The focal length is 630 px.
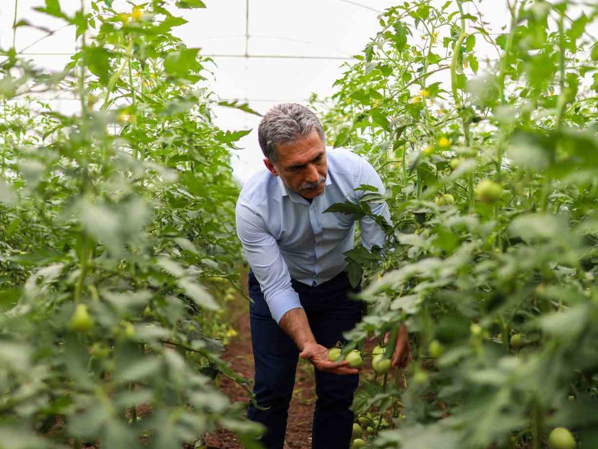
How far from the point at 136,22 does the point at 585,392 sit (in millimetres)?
1161

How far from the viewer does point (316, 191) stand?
2231 millimetres

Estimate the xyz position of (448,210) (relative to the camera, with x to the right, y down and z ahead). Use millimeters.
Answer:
(303, -29, 1289)

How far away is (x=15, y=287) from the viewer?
212 centimetres

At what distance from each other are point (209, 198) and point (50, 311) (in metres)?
0.37

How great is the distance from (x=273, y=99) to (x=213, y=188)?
8.66m

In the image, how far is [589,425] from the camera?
1037mm

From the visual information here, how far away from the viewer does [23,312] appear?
103 cm

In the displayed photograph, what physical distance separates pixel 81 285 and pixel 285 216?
1.34m

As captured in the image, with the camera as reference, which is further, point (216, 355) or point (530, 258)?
point (216, 355)

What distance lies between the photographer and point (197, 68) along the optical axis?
1861 mm

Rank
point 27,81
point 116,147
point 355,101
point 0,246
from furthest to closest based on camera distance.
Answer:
point 355,101
point 0,246
point 116,147
point 27,81

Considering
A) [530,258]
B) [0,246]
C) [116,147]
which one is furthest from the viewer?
[0,246]

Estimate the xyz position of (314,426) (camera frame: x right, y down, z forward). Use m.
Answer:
(0.06, 0.76, 2.36)

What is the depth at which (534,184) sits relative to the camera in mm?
1434

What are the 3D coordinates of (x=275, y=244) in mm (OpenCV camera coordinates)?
(-88, 74, 2324)

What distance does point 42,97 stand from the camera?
405 cm

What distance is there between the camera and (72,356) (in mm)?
951

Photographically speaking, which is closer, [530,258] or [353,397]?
[530,258]

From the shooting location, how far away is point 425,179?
183cm

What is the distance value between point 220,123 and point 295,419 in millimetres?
7990

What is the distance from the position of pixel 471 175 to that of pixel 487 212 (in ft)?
0.57

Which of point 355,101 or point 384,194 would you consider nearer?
point 384,194
